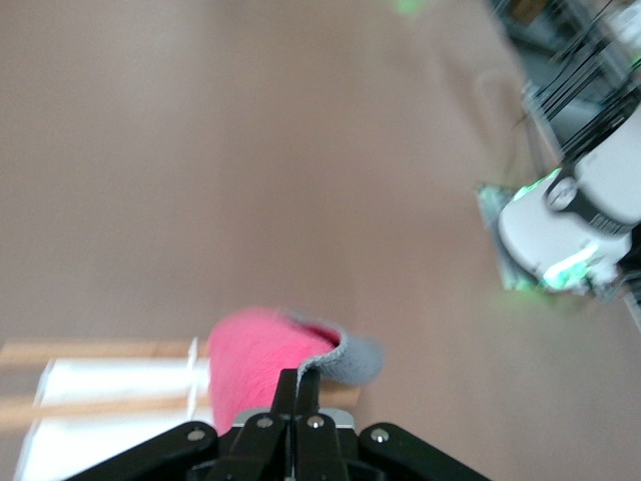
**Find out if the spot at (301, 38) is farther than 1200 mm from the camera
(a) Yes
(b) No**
b

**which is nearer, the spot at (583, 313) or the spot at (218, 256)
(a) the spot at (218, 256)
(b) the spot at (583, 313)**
a

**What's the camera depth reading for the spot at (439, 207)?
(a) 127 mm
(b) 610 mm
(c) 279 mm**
b

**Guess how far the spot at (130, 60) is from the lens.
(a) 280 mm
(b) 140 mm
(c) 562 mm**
c

